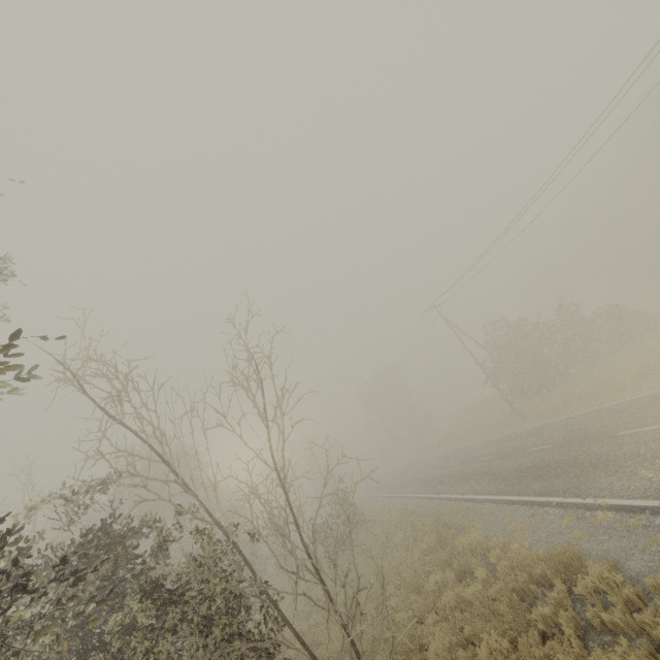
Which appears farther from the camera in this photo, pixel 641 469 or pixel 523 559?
pixel 641 469

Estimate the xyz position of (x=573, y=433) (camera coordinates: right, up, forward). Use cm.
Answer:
(1066, -453, 1443)

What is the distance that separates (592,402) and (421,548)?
40.1 feet

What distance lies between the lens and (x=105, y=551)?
6656 millimetres

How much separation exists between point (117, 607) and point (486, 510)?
12802 millimetres

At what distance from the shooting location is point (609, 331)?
25266mm

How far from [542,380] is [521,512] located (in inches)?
733

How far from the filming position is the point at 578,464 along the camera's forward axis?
11.5m

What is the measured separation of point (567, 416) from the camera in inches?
705

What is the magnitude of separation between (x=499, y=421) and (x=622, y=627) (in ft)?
83.7

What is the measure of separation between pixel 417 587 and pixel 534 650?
567 cm

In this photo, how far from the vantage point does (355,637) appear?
10547 mm

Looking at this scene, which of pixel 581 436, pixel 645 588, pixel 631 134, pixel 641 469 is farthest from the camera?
pixel 631 134

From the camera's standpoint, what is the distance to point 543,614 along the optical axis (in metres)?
6.62

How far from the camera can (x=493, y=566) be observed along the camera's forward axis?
31.4 feet

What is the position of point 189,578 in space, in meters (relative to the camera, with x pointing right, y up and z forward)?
(-2.96, -5.22, 6.94)

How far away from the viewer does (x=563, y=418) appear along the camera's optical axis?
1798cm

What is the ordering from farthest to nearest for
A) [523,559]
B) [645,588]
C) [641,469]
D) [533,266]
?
[533,266] > [641,469] > [523,559] > [645,588]

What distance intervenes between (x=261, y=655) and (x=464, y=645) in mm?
4594

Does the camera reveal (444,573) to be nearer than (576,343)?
Yes

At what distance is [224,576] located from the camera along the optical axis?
7.19 meters

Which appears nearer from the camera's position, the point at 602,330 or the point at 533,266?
the point at 602,330
